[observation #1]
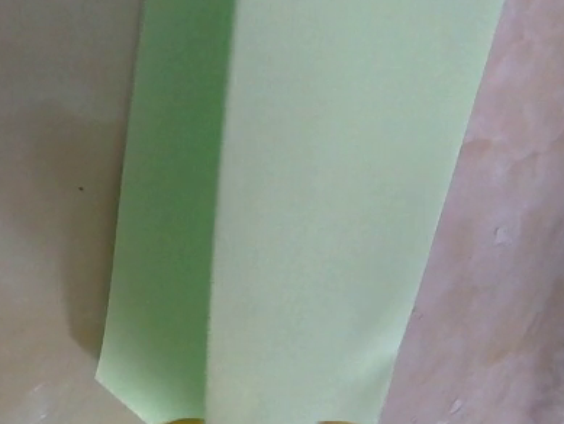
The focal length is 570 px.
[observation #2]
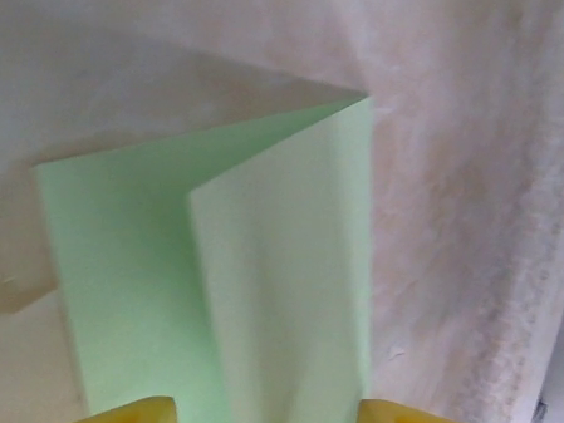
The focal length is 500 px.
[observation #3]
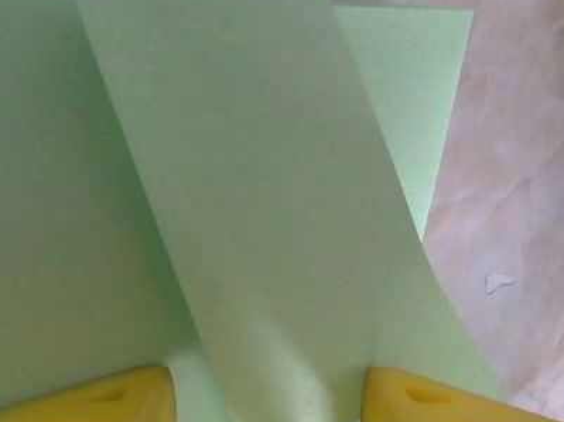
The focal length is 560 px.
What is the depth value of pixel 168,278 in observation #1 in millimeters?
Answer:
96
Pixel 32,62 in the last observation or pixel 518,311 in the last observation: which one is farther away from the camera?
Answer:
pixel 518,311 in the last observation
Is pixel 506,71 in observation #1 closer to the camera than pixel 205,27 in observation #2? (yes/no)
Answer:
No
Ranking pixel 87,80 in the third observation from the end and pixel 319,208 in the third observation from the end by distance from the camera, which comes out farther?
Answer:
pixel 319,208 in the third observation from the end
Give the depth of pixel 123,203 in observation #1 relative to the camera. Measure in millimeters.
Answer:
92
